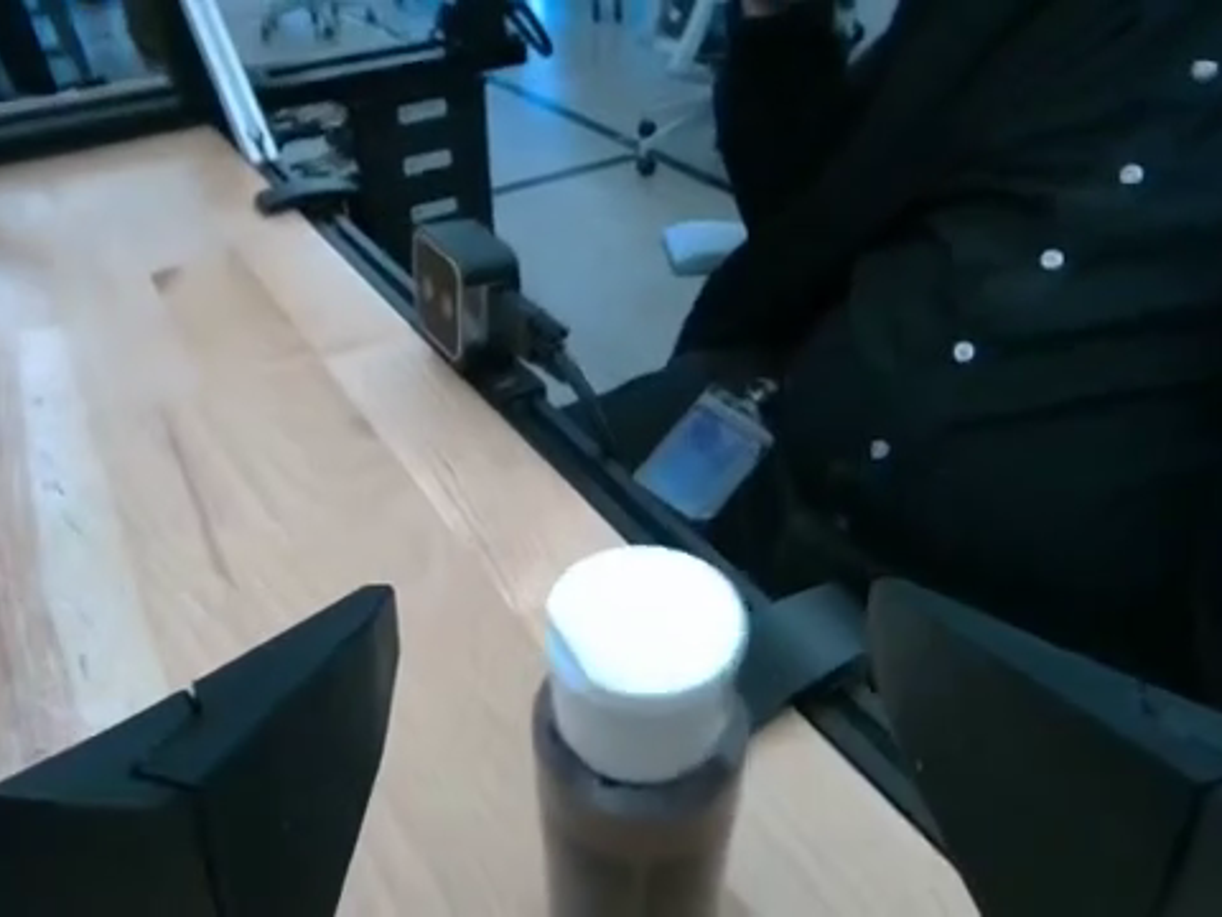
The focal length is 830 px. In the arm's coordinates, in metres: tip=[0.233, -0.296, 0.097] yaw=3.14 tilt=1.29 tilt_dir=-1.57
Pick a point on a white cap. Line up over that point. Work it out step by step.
White cap: at (640, 727)
Spot straight below the gripper: (627, 621)
Error right in the image ≈ 0.002 m
Error up in the image ≈ -0.010 m
Image right, in the arm's axes = (cos(yaw), sin(yaw)) = (cos(3.14), sin(3.14)) = (-1.000, 0.002)
Image up, in the arm's axes = (-sin(yaw), cos(yaw)) = (-0.002, -1.000)
Move = error right × image right + error up × image up = 0.002 × (-1.000, 0.002) + (-0.010) × (-0.002, -1.000) = (-0.002, 0.010) m
Target = tip + move = (0.233, -0.296) + (-0.002, 0.010) = (0.231, -0.286) m
Distance to move = √((-0.002)² + 0.010²) = 0.010 m
Lined up to begin with (within 0.02 m)? 0.010 < 0.02, so yes
